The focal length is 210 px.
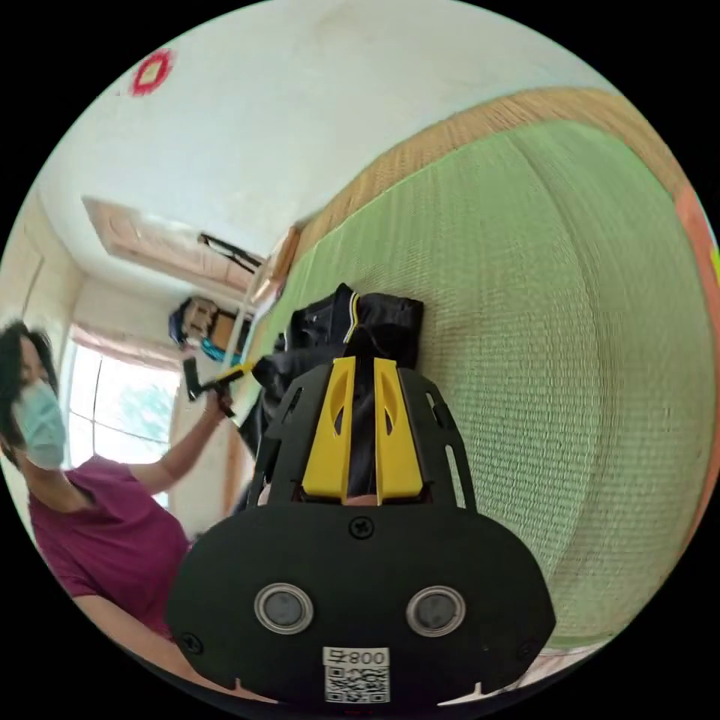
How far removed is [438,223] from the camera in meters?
0.291

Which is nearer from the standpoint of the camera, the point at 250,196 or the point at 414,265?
the point at 414,265

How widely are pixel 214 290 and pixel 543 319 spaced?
2.643 m

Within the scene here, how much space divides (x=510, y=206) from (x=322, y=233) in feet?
2.230

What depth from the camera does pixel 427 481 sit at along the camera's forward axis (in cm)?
6.0

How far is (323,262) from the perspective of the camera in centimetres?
59.7

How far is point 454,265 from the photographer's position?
0.253 m

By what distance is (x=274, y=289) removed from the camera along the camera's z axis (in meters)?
0.906

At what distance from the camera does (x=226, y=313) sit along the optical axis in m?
2.430

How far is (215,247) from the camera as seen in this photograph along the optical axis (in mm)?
1130

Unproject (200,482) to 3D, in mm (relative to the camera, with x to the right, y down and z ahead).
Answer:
(-2652, 1907, 2501)

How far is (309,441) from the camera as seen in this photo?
2.82 inches

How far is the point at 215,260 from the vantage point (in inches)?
57.53

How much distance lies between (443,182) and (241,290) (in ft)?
7.693

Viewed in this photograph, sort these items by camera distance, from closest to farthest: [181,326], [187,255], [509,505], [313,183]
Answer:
[509,505] → [313,183] → [187,255] → [181,326]

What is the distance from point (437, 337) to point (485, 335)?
6.1 cm

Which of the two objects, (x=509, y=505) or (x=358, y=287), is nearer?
(x=509, y=505)

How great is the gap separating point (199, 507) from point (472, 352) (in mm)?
4326

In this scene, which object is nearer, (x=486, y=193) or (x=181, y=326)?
(x=486, y=193)

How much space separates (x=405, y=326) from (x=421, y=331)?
2.4 cm

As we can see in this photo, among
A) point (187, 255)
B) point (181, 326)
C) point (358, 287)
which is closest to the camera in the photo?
point (358, 287)

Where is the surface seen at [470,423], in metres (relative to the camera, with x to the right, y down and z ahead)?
(0.106, 0.057, 0.188)

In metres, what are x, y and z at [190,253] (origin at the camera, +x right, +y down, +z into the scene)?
(-1.546, -1.003, 1.337)
